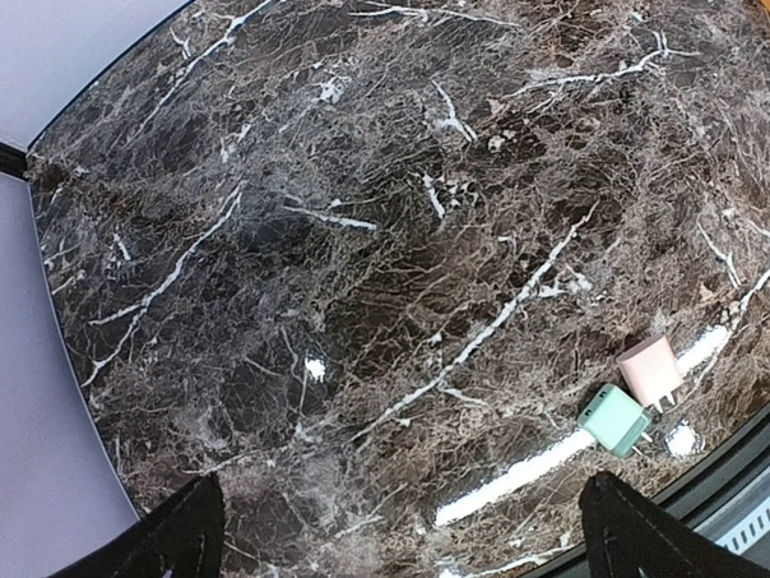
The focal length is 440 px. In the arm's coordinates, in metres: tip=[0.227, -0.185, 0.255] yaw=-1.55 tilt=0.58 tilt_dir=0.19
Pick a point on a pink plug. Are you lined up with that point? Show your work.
Pink plug: pixel (650, 368)
Spot straight below the gripper: (441, 390)
Error right in the image: about 0.160 m
Error up in the image: about 0.011 m
Image right, in the arm's axes = (cos(yaw), sin(yaw)) = (cos(-1.55), sin(-1.55)) = (0.021, -1.000)
Image up, in the arm's axes = (-sin(yaw), cos(yaw)) = (1.000, 0.021)
Move = error right * image right + error up * image up = 0.160 * (0.021, -1.000) + 0.011 * (1.000, 0.021) = (0.014, -0.160) m
New position = tip + move = (0.227, -0.185) + (0.014, -0.160) = (0.241, -0.345) m
Distance to move = sqrt(0.014^2 + (-0.160)^2) = 0.161 m
Lined up (within 0.02 m)? 0.161 >= 0.02, so no
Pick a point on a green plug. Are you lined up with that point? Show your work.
Green plug: pixel (613, 417)
Spot straight below the gripper: (441, 390)
Error right in the image: about 0.131 m
Error up in the image: about -0.025 m
Image right, in the arm's axes = (cos(yaw), sin(yaw)) = (cos(-1.55), sin(-1.55)) = (0.021, -1.000)
Image up, in the arm's axes = (-sin(yaw), cos(yaw)) = (1.000, 0.021)
Move = error right * image right + error up * image up = 0.131 * (0.021, -1.000) + (-0.025) * (1.000, 0.021) = (-0.022, -0.132) m
New position = tip + move = (0.227, -0.185) + (-0.022, -0.132) = (0.205, -0.317) m
Distance to move = sqrt((-0.022)^2 + (-0.132)^2) = 0.134 m
Lined up (within 0.02 m)? 0.134 >= 0.02, so no
